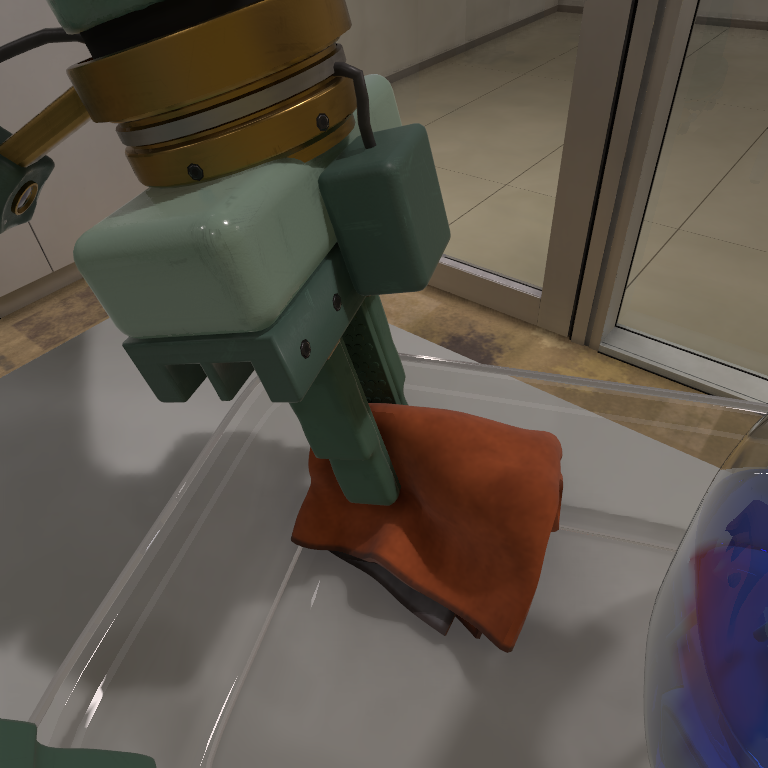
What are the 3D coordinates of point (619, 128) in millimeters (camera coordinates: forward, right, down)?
(1179, 466, -506)

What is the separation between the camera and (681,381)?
1.41 meters

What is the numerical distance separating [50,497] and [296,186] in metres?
0.23

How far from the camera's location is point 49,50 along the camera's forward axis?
156.1 cm

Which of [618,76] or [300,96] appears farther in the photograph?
[618,76]

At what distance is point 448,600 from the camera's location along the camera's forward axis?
218 mm

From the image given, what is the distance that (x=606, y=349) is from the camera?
149.1cm

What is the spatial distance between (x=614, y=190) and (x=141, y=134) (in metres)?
1.29

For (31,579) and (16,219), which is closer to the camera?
(16,219)

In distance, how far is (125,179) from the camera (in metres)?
1.86

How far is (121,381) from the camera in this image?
13.69 inches

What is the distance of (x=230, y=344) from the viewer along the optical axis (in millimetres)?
137

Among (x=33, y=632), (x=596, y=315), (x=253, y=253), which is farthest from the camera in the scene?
(x=596, y=315)

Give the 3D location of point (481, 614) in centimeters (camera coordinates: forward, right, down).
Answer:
(20.9, 3.4, 8.1)

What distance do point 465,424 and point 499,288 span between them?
144.6 centimetres

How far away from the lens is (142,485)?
289mm

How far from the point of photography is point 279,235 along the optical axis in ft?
0.44

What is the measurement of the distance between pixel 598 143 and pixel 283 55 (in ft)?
4.14

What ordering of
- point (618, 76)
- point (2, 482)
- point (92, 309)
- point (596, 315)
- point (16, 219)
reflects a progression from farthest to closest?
1. point (92, 309)
2. point (596, 315)
3. point (618, 76)
4. point (2, 482)
5. point (16, 219)

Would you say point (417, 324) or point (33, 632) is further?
point (417, 324)

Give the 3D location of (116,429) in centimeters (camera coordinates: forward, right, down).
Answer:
(31.9, -14.3, 2.4)

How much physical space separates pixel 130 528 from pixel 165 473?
32 millimetres

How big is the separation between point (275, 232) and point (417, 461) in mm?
108
